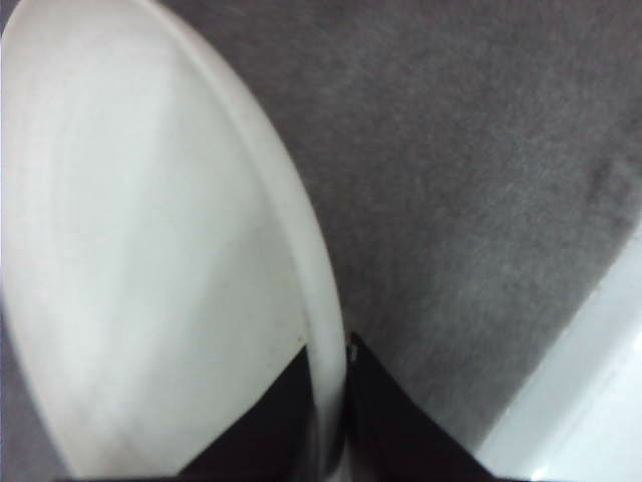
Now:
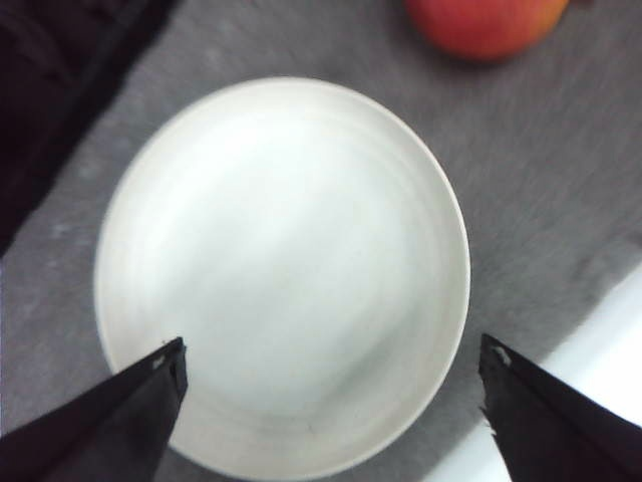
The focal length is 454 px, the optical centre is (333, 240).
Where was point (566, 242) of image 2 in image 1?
[568, 147]
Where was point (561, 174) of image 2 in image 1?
[542, 45]
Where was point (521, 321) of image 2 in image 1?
[523, 276]
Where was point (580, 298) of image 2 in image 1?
[604, 226]
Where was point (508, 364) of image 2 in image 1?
on the gripper
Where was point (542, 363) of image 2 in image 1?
[564, 327]
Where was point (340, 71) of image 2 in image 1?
out of view
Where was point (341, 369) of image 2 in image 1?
hidden
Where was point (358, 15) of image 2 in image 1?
out of view
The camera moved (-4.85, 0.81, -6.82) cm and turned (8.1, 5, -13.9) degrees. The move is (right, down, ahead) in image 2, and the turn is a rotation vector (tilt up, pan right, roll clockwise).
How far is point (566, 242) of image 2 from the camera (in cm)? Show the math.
Same point in image 1: (568, 147)
Lens distortion: small
Corrected for the turn = (568, 147) rotated by (-8.1, -5, 13.9) degrees = (525, 265)
Shift in x = 525 - 566 = -41 px
Pixels from centre = 525 - 333 = 192 px
Depth = (focal length · move right - pixels from centre · move ahead) / shift = (454 · (-4.85) - 192 · (-6.82)) / (-41) = (-2201.9 - (-1309.44)) / (-41) = -892.46 / (-41) = 21.8 cm
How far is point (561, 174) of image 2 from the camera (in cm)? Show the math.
Same point in image 1: (542, 45)
Lens distortion: small
Corrected for the turn = (542, 45) rotated by (-8.1, -5, 13.9) degrees = (518, 168)
Shift in x = 518 - 561 = -43 px
Pixels from centre = 518 - 333 = 185 px
Depth = (focal length · move right - pixels from centre · move ahead) / shift = (454 · (-4.85) - 185 · (-6.82)) / (-43) = (-2201.9 - (-1261.7)) / (-43) = -940.2 / (-43) = 21.9 cm
